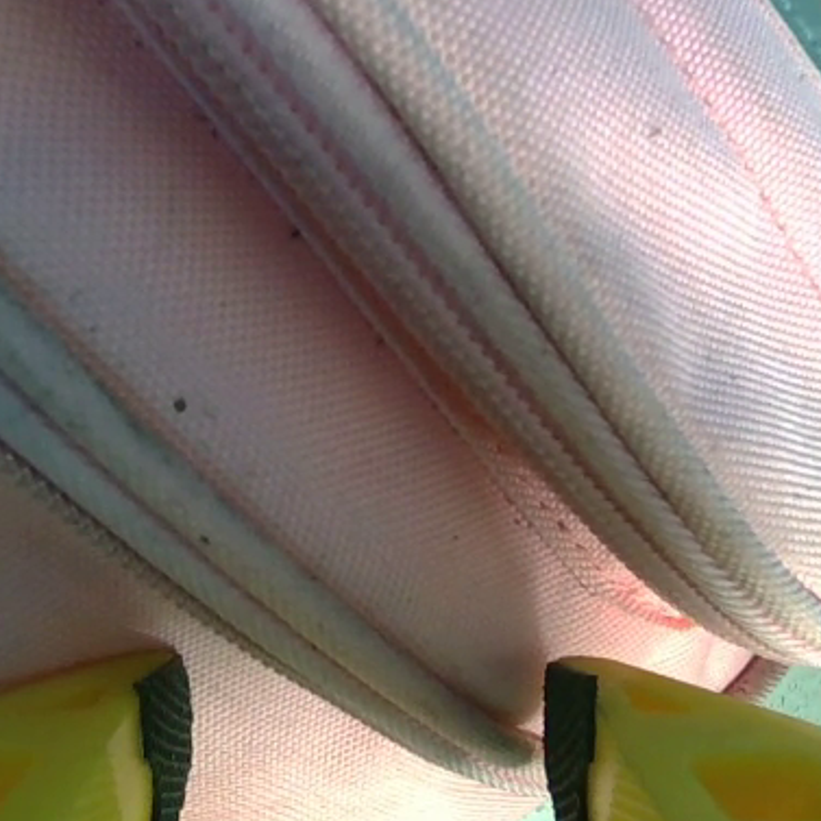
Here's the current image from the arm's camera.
hand-cam up/down offset from the gripper axis to the bag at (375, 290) (m) = up 0.045
the bag along-axis offset from the gripper tips (m) = 0.005
